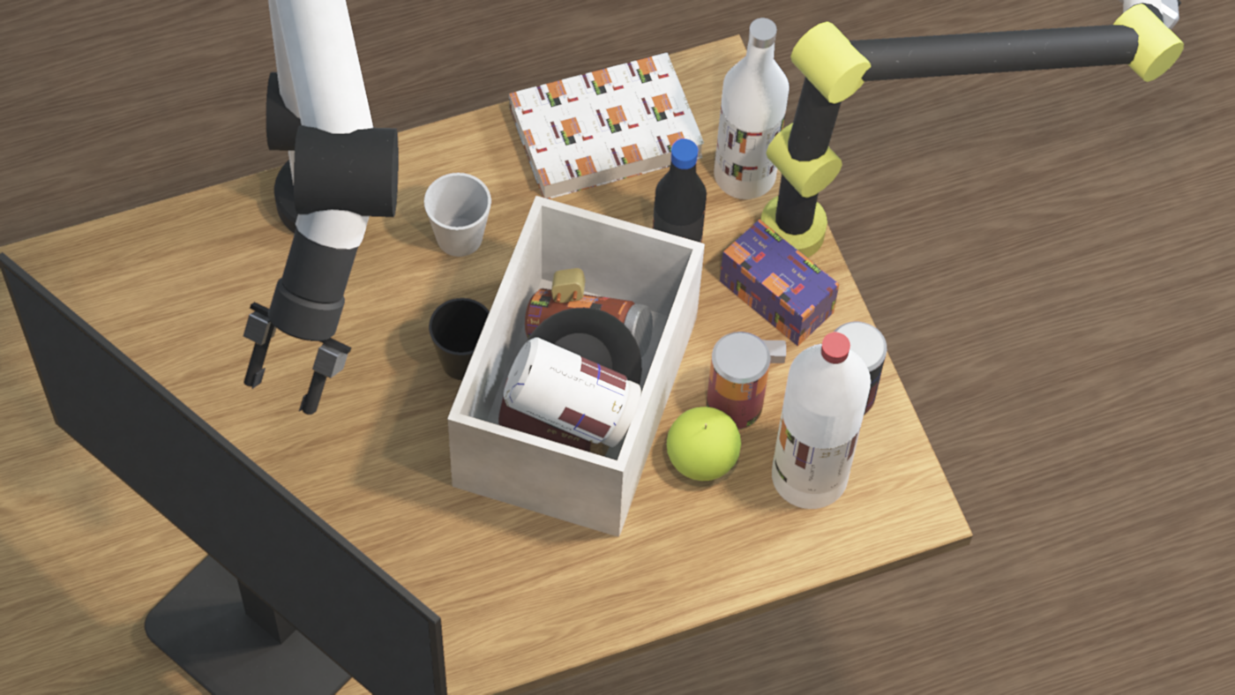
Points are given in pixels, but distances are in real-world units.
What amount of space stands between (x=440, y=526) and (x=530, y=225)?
1.166 feet

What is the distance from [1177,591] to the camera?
385.4 cm

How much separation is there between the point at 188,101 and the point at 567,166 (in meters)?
1.200

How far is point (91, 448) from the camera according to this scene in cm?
285.7

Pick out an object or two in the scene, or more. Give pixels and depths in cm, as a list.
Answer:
- charger (568, 285): 301.0 cm

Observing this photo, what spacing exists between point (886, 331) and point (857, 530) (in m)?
1.065

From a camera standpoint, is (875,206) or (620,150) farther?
(875,206)

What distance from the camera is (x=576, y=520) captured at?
118.32 inches

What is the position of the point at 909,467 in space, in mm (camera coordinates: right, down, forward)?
(337, 139, 3058)

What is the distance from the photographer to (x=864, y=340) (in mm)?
2997

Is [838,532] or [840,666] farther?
[840,666]

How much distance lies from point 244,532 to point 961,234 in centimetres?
177.5

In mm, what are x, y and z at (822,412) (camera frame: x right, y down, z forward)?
(218, 69, 2824)

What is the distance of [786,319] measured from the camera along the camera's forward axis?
310.4 centimetres

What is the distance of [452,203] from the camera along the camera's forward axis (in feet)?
10.414

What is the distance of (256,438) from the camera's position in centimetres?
305.4

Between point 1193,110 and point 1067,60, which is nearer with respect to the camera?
point 1067,60

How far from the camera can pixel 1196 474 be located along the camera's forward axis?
12.944 ft
